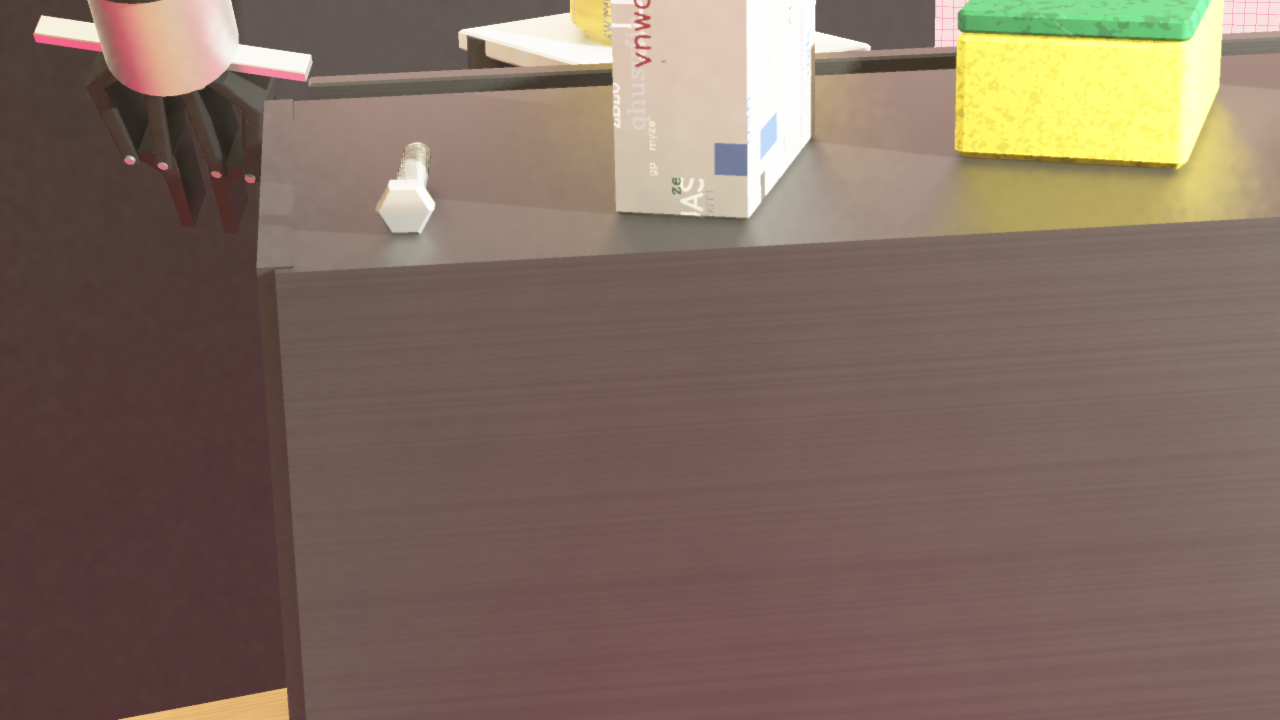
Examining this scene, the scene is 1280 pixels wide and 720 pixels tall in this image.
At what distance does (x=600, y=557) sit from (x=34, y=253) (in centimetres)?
74.5

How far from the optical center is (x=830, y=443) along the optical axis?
0.630 m

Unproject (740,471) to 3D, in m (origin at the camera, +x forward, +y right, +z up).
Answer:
(0.629, 0.025, -0.028)

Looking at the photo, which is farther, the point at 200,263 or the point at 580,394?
the point at 200,263

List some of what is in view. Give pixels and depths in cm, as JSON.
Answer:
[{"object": "bolt", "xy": [408, 194], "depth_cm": 62.3}]

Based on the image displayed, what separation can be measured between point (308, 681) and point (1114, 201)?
0.236 meters

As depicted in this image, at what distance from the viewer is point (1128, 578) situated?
2.141 ft

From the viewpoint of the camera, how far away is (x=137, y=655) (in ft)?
4.569

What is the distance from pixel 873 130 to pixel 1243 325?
13.2cm

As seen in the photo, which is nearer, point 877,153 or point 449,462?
point 449,462

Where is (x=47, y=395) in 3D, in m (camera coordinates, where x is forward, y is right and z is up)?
(1.330, -0.310, -0.019)

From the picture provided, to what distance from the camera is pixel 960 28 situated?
67.6 centimetres

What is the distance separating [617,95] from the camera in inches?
24.80

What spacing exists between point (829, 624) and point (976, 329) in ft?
0.279

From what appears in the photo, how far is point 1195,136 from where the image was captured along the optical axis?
689 millimetres

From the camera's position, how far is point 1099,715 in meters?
0.664

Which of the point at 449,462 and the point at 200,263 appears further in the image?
the point at 200,263

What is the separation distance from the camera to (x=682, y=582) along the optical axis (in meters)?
0.637
